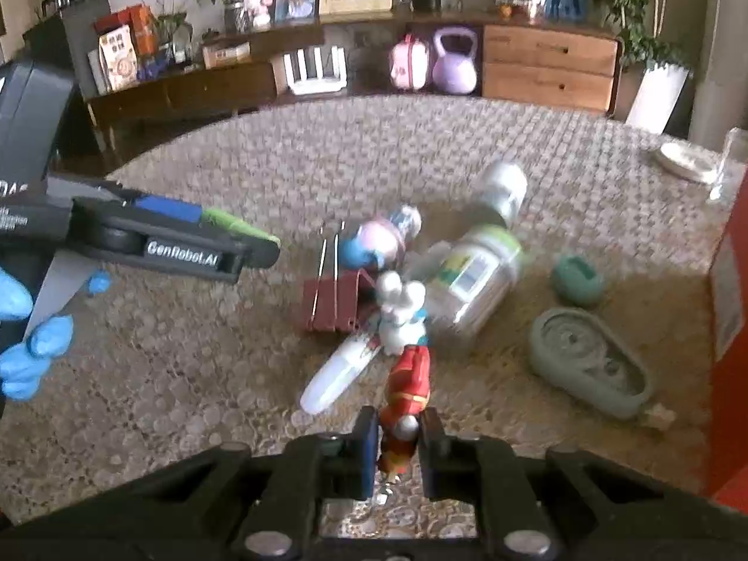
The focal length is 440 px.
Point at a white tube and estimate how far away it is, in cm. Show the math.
Location: (338, 372)
Opposite edges: (303, 411), (373, 334)
Apparent size = sqrt((373 - 303)**2 + (411 - 334)**2) = 104 px
Physical size ~ 5.6 cm
Depth = focal length * physical size / apparent size = 440 * 5.6 / 104 = 23.7 cm
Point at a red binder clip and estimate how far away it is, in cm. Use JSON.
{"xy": [331, 308], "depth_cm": 24.8}
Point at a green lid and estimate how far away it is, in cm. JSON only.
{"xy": [497, 239], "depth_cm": 25.6}
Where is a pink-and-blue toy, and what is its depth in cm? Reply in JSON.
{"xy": [380, 239], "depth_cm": 29.0}
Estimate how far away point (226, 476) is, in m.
0.075
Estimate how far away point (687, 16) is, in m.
1.154
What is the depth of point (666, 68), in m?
1.227
